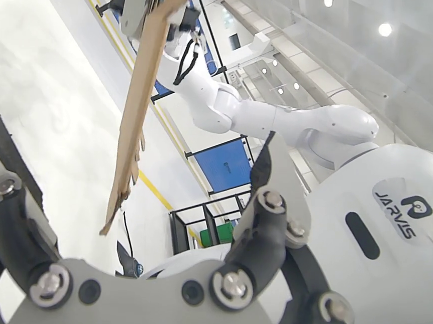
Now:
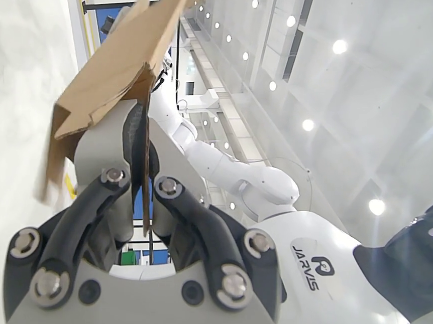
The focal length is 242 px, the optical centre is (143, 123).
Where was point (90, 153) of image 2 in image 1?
moved
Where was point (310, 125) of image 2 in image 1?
[387, 29]
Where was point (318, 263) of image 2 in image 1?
[410, 205]
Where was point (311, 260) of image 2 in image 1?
[400, 204]
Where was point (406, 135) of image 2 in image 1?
out of view
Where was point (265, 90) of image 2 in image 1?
[321, 9]
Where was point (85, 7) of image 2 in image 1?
[99, 10]
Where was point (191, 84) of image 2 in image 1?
[234, 36]
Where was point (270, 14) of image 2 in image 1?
out of view
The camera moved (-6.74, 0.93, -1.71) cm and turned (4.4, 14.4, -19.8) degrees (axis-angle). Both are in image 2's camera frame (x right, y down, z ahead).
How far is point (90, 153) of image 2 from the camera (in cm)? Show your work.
Same point in image 1: it moved, so can't triangulate
Estimated depth ≈ 10.3 cm
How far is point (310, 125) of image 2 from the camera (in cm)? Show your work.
Same point in image 1: (387, 29)
Lens distortion: too large to triangulate
Estimated depth ≈ 436.1 cm
